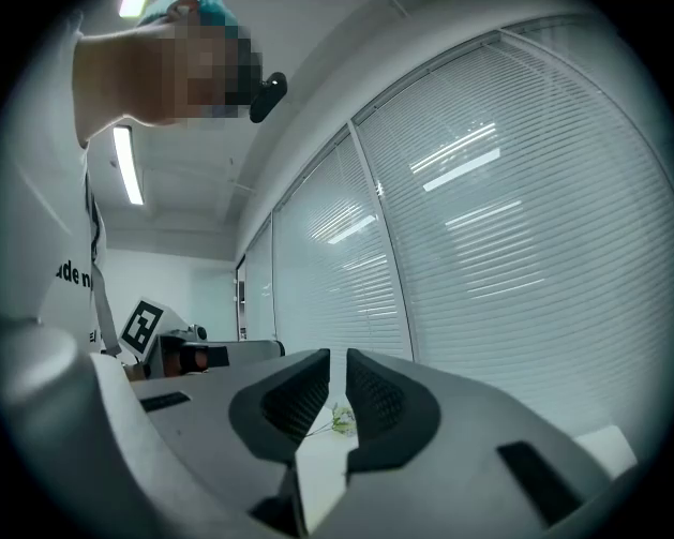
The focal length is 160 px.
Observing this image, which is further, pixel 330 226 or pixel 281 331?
pixel 281 331

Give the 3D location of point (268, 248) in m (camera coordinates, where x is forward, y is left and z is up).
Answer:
(1.486, 0.663, 0.207)

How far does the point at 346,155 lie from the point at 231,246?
300.3 cm

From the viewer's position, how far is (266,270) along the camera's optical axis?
57.69 inches

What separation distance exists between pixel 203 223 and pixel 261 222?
2.126 m

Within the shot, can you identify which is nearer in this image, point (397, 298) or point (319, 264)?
point (397, 298)

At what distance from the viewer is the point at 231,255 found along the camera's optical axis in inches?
112.01

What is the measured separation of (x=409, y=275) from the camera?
0.526 metres

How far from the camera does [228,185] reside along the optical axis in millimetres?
2088

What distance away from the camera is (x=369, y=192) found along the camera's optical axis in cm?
68.1

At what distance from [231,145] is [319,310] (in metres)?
2.257

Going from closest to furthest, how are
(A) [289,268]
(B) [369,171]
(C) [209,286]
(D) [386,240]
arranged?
(D) [386,240] → (B) [369,171] → (A) [289,268] → (C) [209,286]

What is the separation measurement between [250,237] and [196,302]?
5.291ft

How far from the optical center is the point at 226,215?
285.0cm

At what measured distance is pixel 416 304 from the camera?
498mm

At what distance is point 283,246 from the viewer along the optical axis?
1246 millimetres

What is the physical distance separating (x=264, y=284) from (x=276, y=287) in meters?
0.316

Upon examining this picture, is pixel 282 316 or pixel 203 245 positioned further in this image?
pixel 203 245

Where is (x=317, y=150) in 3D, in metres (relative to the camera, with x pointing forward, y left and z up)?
(0.973, 0.133, 0.829)

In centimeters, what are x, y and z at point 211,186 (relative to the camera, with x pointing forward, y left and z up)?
(209.4, 206.6, 136.3)

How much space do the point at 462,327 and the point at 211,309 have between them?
3.273m

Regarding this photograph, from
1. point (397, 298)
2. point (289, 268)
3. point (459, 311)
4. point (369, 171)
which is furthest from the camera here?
point (289, 268)

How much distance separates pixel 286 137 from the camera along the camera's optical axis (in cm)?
154.1
